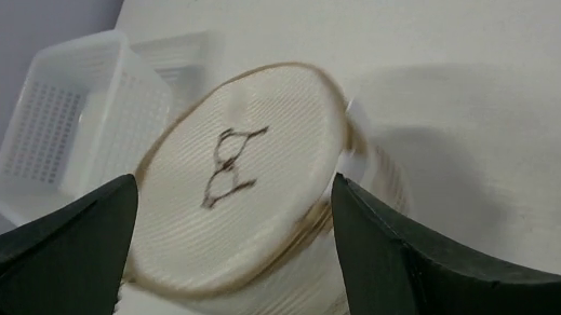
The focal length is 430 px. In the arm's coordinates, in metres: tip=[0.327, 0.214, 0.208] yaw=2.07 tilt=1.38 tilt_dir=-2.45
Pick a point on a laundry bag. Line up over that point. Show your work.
Laundry bag: pixel (232, 243)
Going straight down, the gripper lands at: (454, 251)
Error right in the image ≈ -0.057 m
Error up in the image ≈ -0.006 m
Image right, in the arm's axes = (cos(yaw), sin(yaw)) = (cos(2.07), sin(2.07)) = (-0.479, 0.878)
Image up, in the arm's axes = (-sin(yaw), cos(yaw)) = (-0.878, -0.479)
Move = error right * image right + error up * image up = -0.057 * (-0.479, 0.878) + (-0.006) * (-0.878, -0.479) = (0.033, -0.047) m
Goal = tip + move = (0.327, 0.214) + (0.033, -0.047) = (0.360, 0.167) m
Distance to move = sqrt(0.033^2 + (-0.047)^2) = 0.057 m
Lined up before moving (within 0.02 m)? 0.057 >= 0.02, so no
